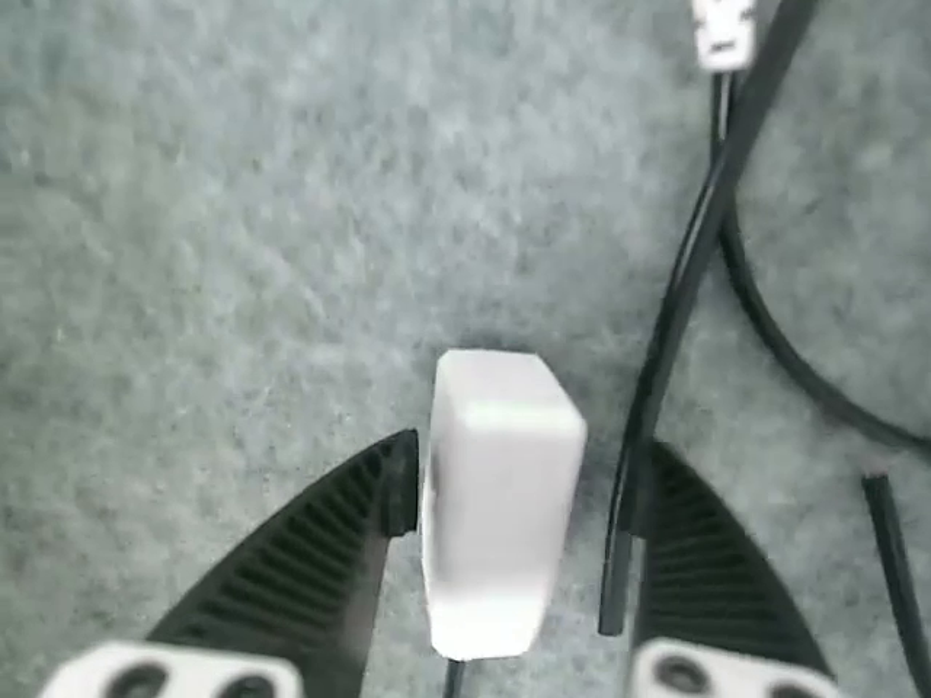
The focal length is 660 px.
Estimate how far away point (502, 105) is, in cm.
12.1
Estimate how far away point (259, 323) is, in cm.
13.7
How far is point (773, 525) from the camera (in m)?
0.147
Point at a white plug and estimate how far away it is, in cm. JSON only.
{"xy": [502, 493], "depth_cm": 11.4}
